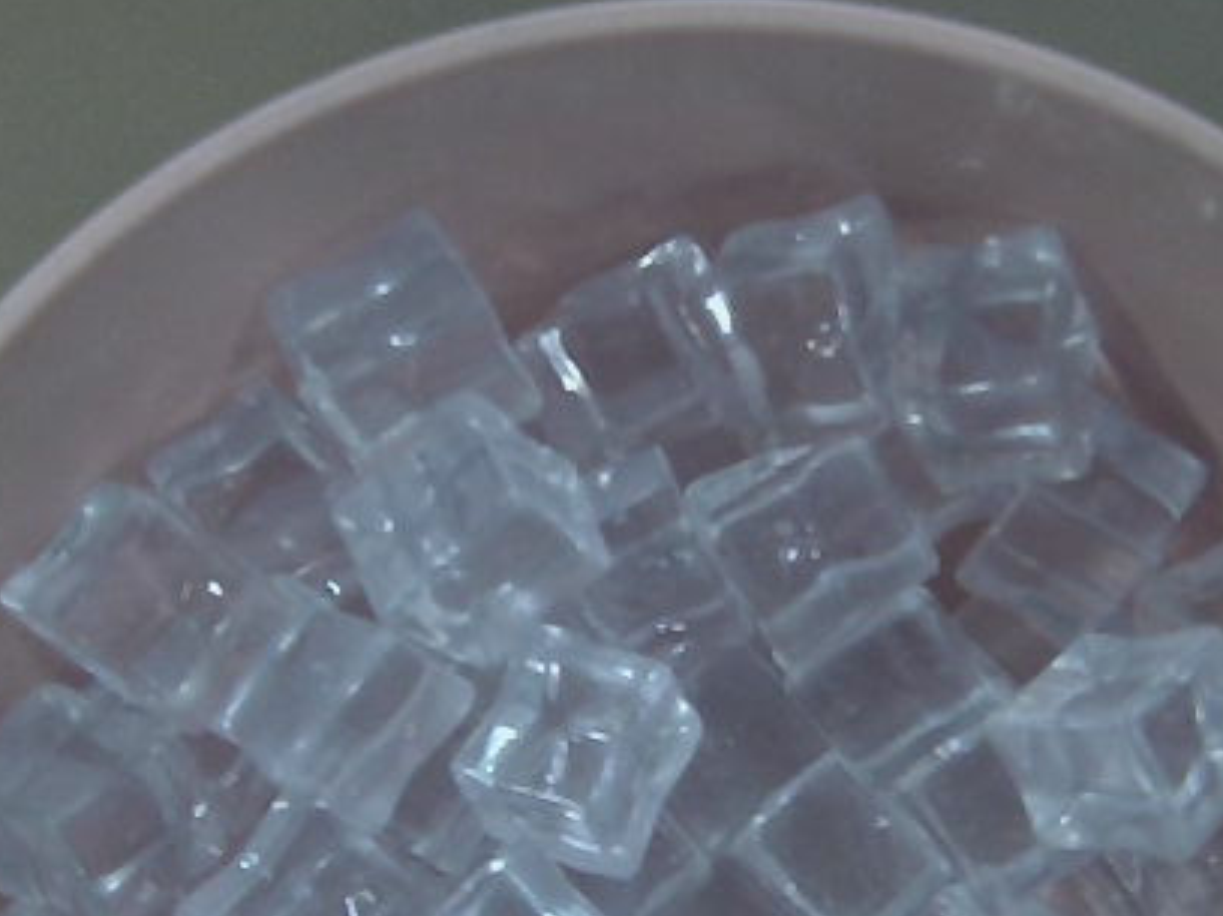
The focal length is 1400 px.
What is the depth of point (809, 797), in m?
0.186
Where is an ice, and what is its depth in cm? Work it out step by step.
Pixel: (1137, 740)
Opposite edges: (1083, 637), (1191, 852)
Apparent span = sqrt((1191 - 1083)^2 + (852 - 637)^2) = 241 px
Real span: about 3.0 cm
Depth = focal length * real span / apparent span = 1400 * 3.0 / 241 = 17.4 cm
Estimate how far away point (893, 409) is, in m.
0.174
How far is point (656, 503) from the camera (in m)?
0.176
